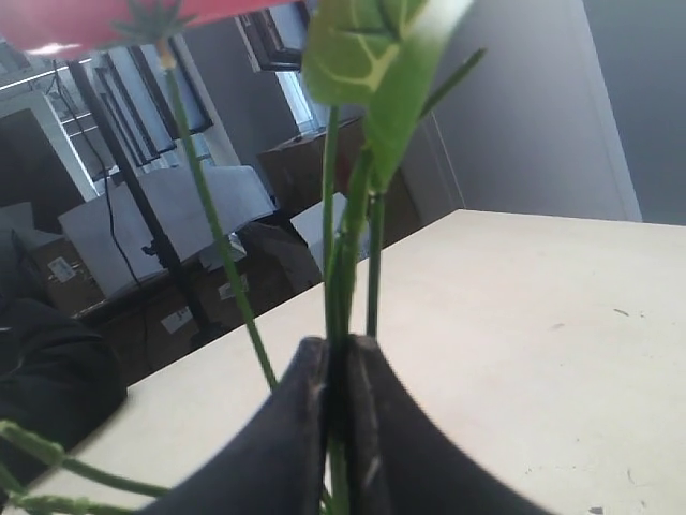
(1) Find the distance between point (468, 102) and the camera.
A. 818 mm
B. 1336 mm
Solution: B.
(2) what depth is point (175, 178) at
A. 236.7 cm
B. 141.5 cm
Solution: A.
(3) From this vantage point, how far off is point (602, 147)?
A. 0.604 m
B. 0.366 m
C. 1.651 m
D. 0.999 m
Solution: D.
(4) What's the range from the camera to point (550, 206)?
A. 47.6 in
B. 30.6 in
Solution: A.
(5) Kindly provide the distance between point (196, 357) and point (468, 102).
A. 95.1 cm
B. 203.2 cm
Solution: A.
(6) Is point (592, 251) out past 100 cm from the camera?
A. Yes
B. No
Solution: B.
